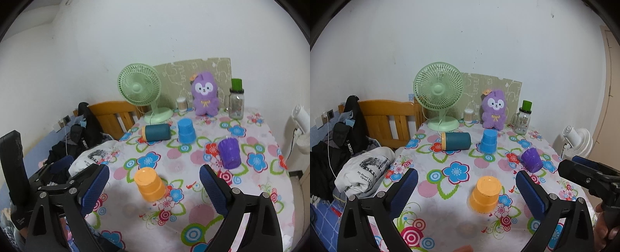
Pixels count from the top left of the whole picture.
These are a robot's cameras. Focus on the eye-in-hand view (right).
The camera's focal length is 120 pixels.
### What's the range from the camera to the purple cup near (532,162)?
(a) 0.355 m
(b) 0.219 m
(a)

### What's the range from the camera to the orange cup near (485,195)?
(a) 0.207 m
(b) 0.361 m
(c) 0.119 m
(a)

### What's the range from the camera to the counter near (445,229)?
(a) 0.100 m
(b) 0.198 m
(b)

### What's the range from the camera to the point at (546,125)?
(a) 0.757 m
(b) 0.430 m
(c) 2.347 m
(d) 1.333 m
(a)

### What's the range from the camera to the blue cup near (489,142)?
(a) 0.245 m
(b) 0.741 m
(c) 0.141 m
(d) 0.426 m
(d)

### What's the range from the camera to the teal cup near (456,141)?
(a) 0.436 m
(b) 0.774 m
(a)

